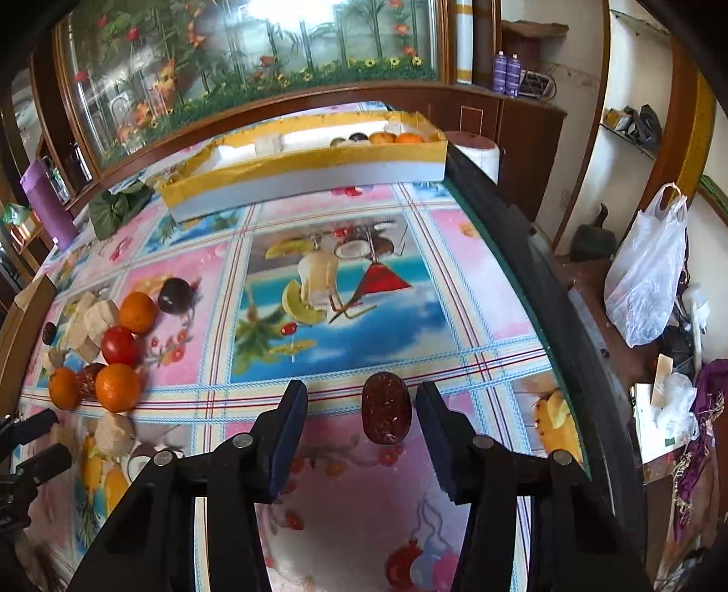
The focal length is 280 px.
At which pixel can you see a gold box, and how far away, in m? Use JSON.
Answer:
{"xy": [318, 168], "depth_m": 0.224}

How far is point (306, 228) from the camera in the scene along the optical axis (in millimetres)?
213

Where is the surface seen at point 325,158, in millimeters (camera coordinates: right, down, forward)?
(-30, -135, 215)

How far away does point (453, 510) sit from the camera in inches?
3.64

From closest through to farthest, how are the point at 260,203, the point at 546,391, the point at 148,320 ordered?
1. the point at 546,391
2. the point at 148,320
3. the point at 260,203

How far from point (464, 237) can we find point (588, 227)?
112.1cm

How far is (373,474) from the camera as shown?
0.11 m

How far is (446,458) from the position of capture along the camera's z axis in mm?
72

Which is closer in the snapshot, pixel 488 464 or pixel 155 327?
pixel 488 464

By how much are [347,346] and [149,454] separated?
0.14m

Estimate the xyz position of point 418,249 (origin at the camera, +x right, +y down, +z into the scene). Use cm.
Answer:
(4.1, -4.5, 18.7)

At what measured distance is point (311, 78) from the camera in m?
0.86

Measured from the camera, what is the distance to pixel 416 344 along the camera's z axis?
144 millimetres

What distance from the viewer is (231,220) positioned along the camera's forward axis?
237 mm

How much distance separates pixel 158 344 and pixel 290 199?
0.571ft

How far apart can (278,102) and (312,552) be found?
1285mm

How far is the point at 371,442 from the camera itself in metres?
0.12

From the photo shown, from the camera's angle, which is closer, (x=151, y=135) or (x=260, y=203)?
(x=260, y=203)
